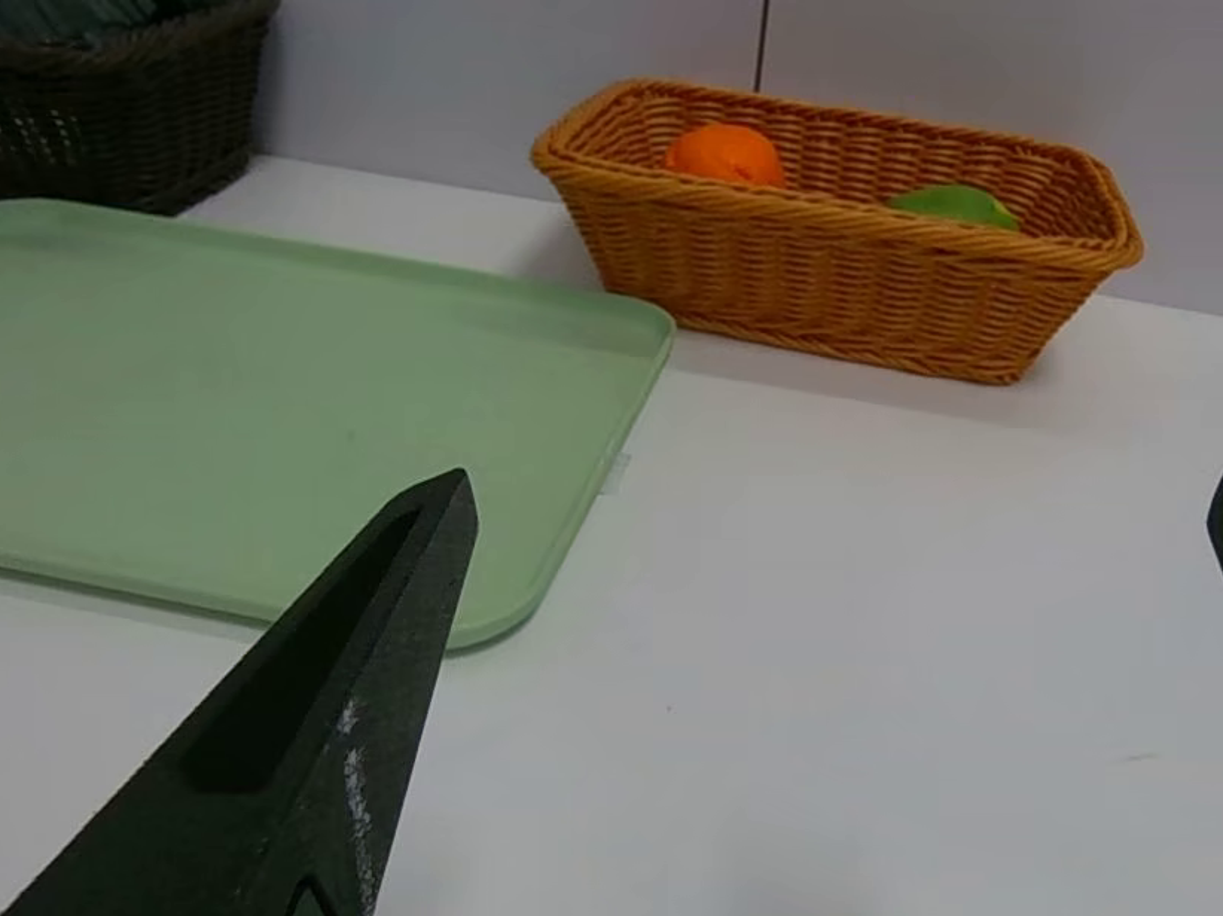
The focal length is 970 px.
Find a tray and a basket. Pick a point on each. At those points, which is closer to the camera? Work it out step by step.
Tray: pixel (124, 399), depth ≈ 39.0 cm
Basket: pixel (804, 269), depth ≈ 46.8 cm
Depths: 39.0 < 46.8
Closer to the camera: tray
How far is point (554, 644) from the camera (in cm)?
31.2
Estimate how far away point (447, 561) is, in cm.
11.5
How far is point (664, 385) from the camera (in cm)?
46.2
